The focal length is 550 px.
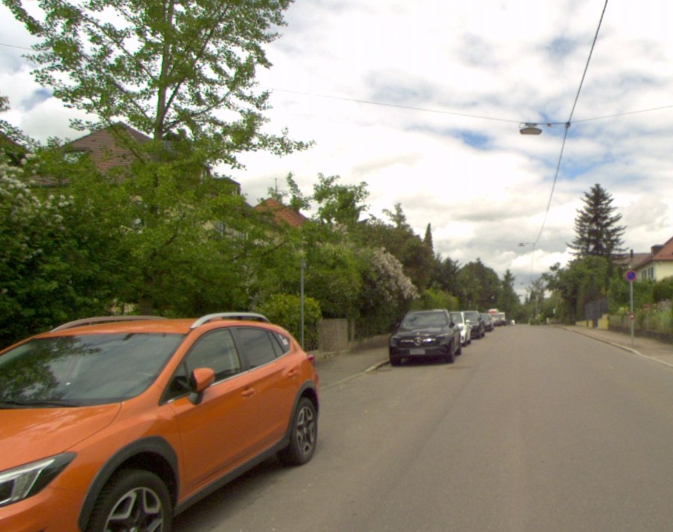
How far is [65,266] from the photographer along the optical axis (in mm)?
8214

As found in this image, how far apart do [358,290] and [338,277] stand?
1013 millimetres

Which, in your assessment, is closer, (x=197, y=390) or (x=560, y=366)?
(x=197, y=390)

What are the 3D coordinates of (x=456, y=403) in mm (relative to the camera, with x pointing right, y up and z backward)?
(2153, -2473, -9598)

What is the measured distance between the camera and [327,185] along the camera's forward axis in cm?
1396

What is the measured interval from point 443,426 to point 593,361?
1093cm

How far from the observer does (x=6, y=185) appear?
794 centimetres

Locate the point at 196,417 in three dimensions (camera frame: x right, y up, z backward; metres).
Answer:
(-0.92, -1.10, -4.38)

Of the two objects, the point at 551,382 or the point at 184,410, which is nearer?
the point at 184,410

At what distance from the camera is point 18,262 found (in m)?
7.69

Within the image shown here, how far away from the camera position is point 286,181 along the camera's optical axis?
43.7ft

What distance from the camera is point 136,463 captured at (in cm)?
370

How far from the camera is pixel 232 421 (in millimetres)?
4760

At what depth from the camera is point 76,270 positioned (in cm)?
820

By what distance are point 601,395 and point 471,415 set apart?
337 centimetres

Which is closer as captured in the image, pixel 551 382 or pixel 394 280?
pixel 551 382

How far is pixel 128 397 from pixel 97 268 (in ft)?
12.8

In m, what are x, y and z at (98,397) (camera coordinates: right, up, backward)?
(-1.89, -1.15, -5.51)

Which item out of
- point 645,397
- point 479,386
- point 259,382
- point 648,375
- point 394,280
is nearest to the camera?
point 259,382

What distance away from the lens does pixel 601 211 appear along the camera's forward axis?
70378 millimetres

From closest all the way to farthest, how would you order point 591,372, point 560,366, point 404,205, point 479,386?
point 479,386
point 591,372
point 560,366
point 404,205

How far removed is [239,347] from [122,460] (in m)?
1.95

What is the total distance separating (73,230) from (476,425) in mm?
5663
